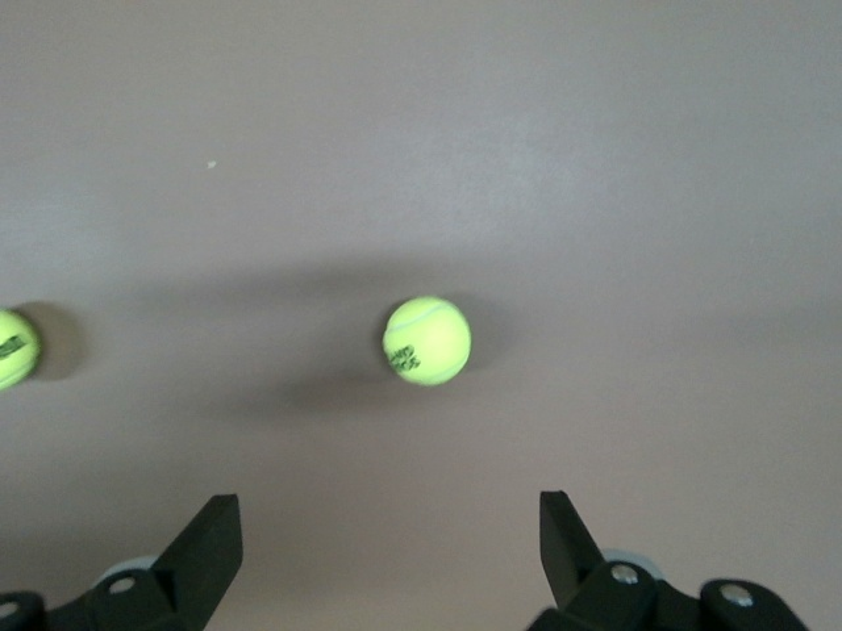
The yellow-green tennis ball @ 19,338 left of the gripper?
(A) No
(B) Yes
B

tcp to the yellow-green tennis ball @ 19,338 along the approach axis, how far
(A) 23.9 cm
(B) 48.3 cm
A

